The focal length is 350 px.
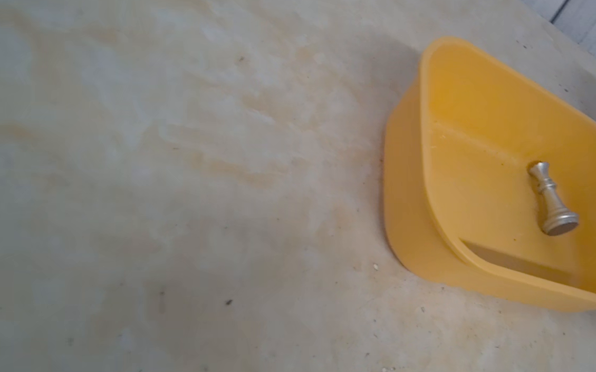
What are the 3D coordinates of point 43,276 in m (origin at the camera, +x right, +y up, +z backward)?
(-0.111, -0.039, -0.168)

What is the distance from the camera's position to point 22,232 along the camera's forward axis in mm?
173

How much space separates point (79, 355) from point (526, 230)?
1.110 feet

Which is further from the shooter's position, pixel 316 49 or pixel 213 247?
pixel 316 49

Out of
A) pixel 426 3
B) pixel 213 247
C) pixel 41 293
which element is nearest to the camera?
pixel 41 293

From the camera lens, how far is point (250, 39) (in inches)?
10.68

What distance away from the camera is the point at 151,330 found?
6.76 inches

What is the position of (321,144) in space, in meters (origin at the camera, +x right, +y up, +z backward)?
(0.019, 0.025, -0.256)

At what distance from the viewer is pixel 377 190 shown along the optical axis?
10.16 inches

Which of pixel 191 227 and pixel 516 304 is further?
pixel 516 304

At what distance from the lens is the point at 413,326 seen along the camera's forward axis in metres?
0.222

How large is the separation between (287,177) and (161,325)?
109 mm

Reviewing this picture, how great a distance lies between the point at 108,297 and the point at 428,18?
36.1 cm

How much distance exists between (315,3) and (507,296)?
26.2 cm

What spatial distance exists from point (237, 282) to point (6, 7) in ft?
0.572

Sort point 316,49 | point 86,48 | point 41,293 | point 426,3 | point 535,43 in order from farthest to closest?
point 535,43
point 426,3
point 316,49
point 86,48
point 41,293

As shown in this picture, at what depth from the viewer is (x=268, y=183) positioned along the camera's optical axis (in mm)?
228

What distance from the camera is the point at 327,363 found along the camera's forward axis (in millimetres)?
193

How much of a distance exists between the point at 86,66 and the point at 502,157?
0.328 meters

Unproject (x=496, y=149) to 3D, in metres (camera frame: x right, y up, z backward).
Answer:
(0.189, 0.032, -0.324)

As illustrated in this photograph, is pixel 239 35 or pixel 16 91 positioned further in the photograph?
pixel 239 35

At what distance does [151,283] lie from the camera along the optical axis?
18.1 centimetres

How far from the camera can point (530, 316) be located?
265mm
